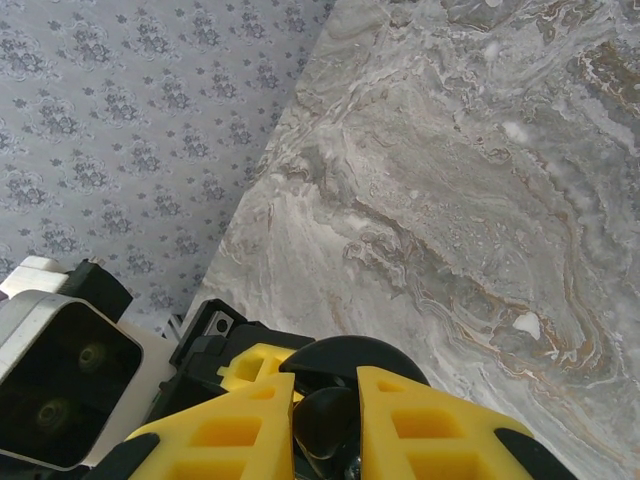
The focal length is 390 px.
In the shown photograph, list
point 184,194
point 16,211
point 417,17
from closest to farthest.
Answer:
1. point 417,17
2. point 16,211
3. point 184,194

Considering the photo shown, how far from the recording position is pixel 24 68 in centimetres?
52.5

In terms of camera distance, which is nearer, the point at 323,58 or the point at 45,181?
the point at 45,181

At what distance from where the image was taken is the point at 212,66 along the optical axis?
0.662m

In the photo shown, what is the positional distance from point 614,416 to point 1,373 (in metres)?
0.324

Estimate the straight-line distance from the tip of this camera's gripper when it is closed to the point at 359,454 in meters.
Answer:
0.019

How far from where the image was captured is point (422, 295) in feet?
1.252

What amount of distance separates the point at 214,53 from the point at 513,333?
62.1cm

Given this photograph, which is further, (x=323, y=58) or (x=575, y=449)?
(x=323, y=58)

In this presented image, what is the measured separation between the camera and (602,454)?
251 millimetres

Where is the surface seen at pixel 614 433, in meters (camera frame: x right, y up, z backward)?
(0.189, -0.125, -0.250)

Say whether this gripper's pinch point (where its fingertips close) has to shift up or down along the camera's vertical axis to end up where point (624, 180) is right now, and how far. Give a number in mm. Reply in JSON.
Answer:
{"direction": "up", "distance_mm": 80}

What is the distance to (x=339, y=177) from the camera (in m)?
0.529

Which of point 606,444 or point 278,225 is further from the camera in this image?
point 278,225

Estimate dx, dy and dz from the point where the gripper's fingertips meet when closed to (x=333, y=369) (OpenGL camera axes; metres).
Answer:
(0.002, 0.001, -0.011)

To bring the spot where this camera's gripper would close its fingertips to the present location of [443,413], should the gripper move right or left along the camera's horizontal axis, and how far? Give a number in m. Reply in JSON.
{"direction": "right", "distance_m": 0.021}

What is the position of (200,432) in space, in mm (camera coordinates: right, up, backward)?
(-21, -34, -68)

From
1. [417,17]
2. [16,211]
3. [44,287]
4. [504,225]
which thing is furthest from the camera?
[16,211]

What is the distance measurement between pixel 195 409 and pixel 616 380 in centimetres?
29.4

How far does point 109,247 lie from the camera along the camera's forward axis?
658mm

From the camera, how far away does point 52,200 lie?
0.590m

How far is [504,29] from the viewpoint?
41.1 centimetres

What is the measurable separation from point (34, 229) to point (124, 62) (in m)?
0.288

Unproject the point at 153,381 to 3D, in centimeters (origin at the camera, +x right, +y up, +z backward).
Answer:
(-6.9, -5.8, -15.9)

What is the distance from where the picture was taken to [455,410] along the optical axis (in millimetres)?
69

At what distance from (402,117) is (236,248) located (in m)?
0.349

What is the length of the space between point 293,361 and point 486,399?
0.260 m
